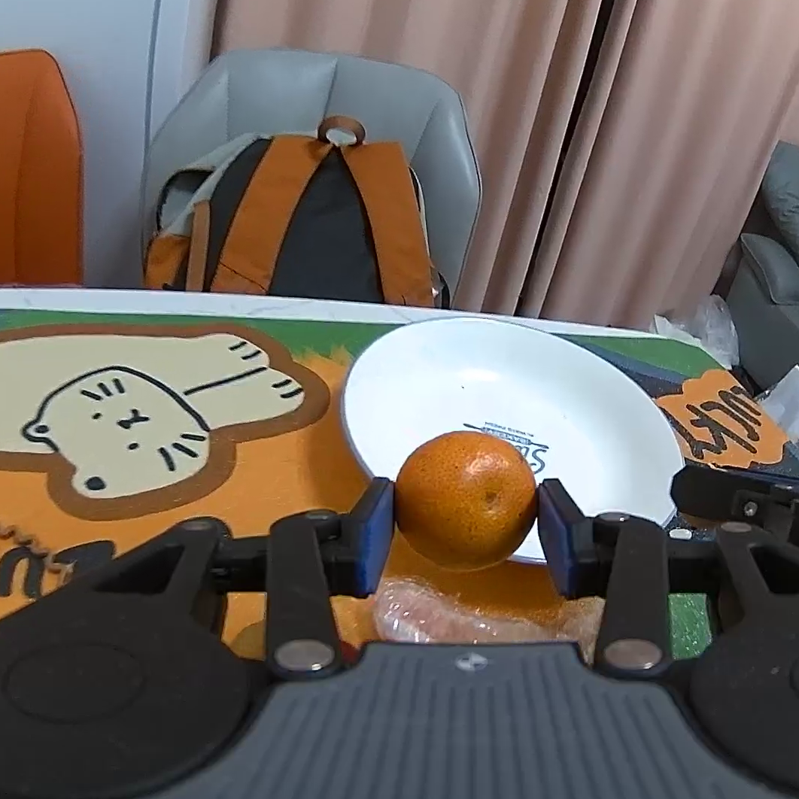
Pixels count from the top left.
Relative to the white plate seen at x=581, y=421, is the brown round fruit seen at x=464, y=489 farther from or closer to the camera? closer
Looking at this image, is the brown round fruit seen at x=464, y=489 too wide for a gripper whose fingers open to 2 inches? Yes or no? no
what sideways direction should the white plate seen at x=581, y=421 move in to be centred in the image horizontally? left
